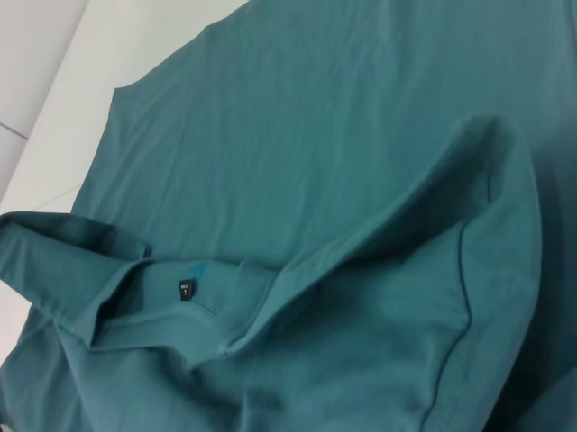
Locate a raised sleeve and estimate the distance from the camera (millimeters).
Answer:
(469, 234), 245 millimeters

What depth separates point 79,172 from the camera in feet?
2.186

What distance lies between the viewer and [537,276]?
0.217 metres

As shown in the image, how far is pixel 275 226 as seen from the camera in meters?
0.353

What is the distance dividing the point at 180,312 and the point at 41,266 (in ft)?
0.491

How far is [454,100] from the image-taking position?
0.297 meters

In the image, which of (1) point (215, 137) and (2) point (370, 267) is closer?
(2) point (370, 267)

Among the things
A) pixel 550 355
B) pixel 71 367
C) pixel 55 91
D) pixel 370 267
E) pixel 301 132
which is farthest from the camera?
pixel 55 91

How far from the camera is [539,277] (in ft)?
0.713

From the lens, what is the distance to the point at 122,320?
419 millimetres

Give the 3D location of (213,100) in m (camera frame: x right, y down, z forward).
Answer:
(-0.074, -0.109, 0.502)

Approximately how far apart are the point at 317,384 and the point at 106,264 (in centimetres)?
24.7

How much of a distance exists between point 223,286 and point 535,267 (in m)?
0.201

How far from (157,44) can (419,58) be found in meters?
0.441

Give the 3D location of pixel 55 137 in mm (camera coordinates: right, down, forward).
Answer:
(-348, -119, 804)

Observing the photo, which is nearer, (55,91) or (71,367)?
(71,367)

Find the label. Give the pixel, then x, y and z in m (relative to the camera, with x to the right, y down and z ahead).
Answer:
(185,290), at (-0.076, 0.050, 0.382)

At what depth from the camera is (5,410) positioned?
483 millimetres

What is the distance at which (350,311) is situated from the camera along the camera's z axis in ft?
0.907
